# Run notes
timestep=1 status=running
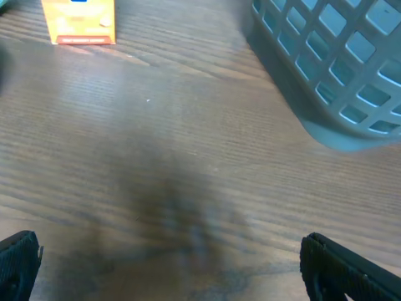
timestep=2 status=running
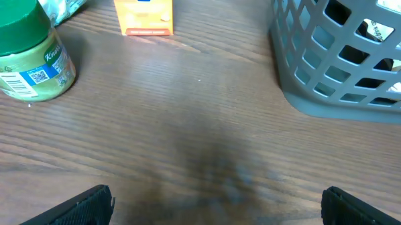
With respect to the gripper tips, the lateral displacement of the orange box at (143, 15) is 9 cm left.
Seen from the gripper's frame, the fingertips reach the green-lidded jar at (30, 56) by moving 15 cm left, 4 cm up and 11 cm forward.
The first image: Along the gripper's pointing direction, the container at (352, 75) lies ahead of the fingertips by 13 cm.
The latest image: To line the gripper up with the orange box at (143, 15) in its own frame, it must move 7 cm up.
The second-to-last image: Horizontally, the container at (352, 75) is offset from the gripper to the right.
